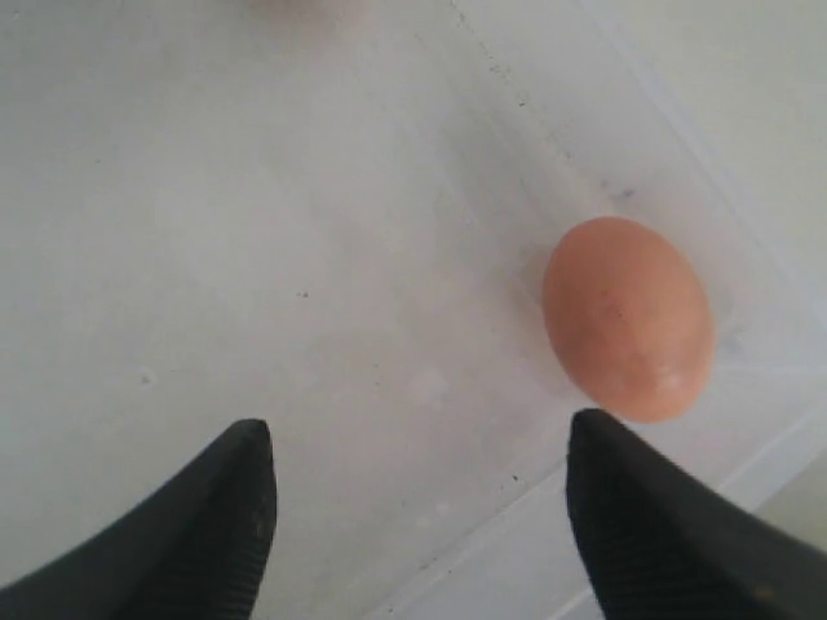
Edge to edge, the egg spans 1.8 inches.
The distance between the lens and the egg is 6.5 inches.
